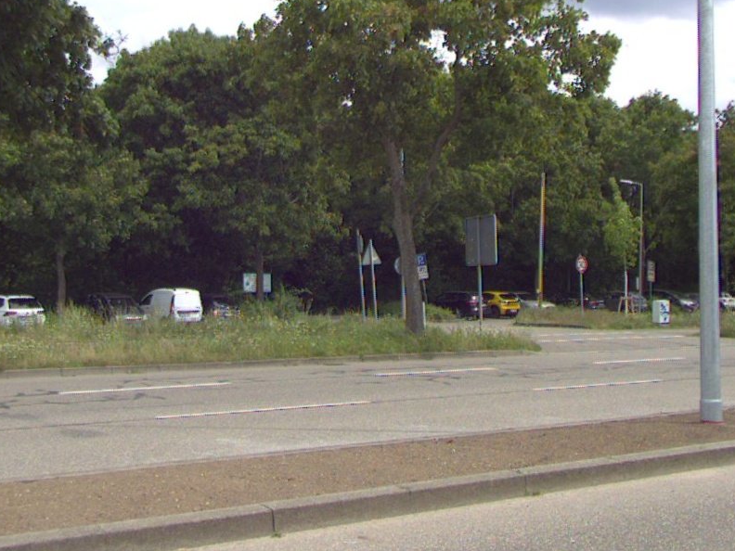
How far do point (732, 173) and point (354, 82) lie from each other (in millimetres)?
30939

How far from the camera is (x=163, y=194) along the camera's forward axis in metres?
43.1

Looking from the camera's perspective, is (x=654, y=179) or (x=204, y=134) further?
(x=654, y=179)

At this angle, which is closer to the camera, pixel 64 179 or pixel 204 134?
pixel 64 179

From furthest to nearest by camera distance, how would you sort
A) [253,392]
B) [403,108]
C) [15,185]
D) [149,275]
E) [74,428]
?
1. [149,275]
2. [15,185]
3. [403,108]
4. [253,392]
5. [74,428]

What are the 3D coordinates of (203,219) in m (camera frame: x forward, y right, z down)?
(46.21, -8.48, -2.76)

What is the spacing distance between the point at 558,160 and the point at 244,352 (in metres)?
40.7

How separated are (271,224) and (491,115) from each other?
849 inches

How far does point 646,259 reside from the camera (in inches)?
2500

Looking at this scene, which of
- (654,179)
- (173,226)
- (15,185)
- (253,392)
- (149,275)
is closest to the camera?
(253,392)

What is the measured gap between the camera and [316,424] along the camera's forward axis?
8932 mm

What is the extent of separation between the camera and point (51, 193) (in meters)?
35.1

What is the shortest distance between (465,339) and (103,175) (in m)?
18.8

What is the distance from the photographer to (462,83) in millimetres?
23378

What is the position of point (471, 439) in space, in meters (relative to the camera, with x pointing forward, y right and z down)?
(7.25, 0.78, 1.22)

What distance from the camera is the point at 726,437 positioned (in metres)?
7.85

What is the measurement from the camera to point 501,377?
46.9ft

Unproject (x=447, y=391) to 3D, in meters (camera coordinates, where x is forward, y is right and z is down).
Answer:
(12.07, 1.00, 1.45)

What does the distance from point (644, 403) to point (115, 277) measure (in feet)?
121

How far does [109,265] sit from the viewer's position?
1693 inches

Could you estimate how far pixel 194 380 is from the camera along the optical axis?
13291 mm

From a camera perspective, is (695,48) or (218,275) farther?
(218,275)

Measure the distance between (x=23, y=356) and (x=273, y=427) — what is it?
30.7 feet
